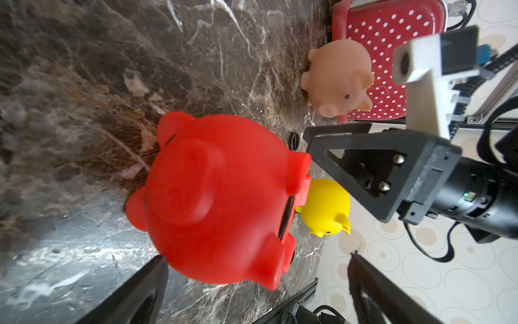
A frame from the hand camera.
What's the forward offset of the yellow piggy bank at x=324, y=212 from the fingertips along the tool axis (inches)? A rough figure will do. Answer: 9 inches
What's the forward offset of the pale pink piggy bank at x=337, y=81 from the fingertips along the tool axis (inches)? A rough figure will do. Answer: 10 inches
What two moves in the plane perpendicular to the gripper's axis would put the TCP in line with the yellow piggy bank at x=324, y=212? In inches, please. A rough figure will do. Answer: right 5 inches, then down 6 inches
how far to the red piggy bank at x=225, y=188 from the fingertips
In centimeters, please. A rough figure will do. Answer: 4 centimeters
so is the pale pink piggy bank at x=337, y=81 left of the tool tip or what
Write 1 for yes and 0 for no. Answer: 0
